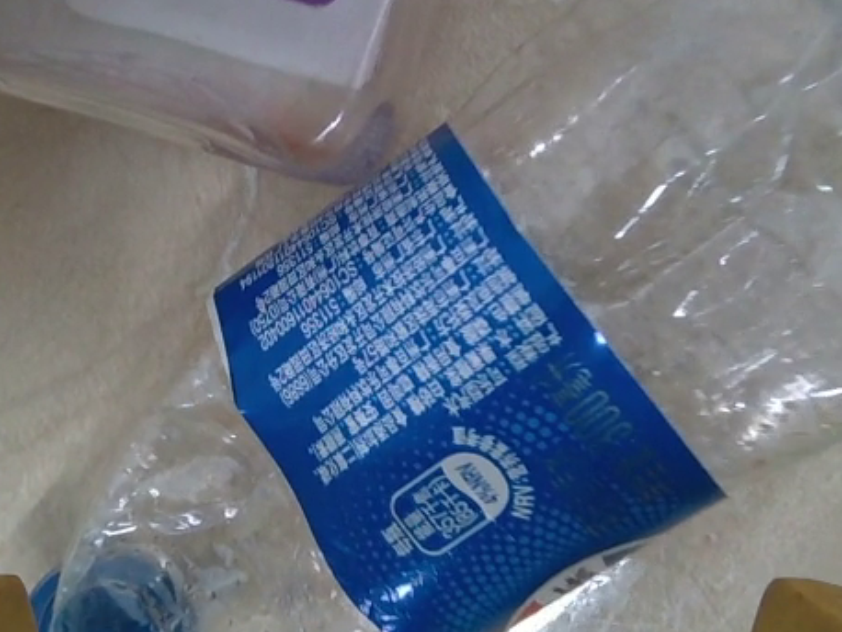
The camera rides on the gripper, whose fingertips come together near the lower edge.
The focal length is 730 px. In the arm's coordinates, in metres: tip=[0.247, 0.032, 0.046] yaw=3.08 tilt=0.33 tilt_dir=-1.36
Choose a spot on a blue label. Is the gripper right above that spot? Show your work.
Blue label: pixel (502, 412)
Where the gripper would land: (392, 612)
Error right in the image ≈ 0.013 m
Error up in the image ≈ 0.030 m
Image right, in the arm's axes = (cos(yaw), sin(yaw)) = (cos(3.08), sin(3.08)) = (-0.998, 0.062)
Image up, in the arm's axes = (-sin(yaw), cos(yaw)) = (-0.062, -0.998)
Move = error right × image right + error up × image up = 0.013 × (-0.998, 0.062) + 0.030 × (-0.062, -0.998) = (-0.015, -0.029) m
Goal = tip + move = (0.247, 0.032) + (-0.015, -0.029) = (0.232, 0.003) m
Length of the move = √((-0.015)² + (-0.029)²) = 0.033 m
Lined up (within 0.02 m)? 0.033 ≥ 0.02, so no
